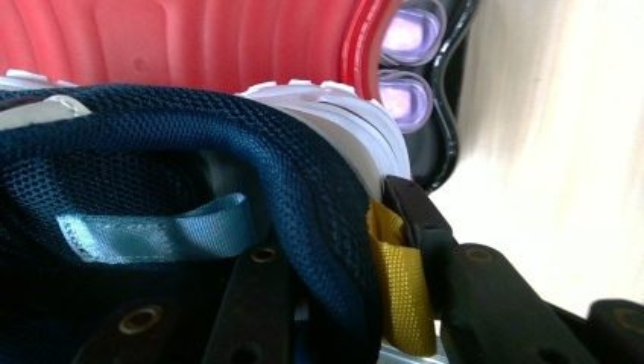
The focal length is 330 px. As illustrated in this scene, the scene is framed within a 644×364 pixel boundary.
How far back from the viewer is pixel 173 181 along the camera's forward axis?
0.088 m

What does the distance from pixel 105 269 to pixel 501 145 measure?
17.74 inches

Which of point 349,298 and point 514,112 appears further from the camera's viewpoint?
point 514,112

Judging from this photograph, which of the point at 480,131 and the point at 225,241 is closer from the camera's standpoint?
the point at 225,241

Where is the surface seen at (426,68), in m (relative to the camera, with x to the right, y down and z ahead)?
(0.107, -0.117, 0.338)

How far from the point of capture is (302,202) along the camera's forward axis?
7.3 centimetres

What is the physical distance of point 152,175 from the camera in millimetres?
85

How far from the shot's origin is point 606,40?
0.354 m

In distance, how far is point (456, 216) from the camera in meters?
0.475

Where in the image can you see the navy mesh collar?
(228,129)

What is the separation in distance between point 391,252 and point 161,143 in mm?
58

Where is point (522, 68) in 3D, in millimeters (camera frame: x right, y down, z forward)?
(242, -137, 394)

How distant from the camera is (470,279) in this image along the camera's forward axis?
6.4 cm

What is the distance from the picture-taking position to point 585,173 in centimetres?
39.2

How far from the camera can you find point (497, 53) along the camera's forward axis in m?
0.402

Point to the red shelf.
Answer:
(190, 46)

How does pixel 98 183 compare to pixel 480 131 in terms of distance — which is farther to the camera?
pixel 480 131

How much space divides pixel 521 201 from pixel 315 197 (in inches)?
17.52

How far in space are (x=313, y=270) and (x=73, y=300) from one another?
0.227ft
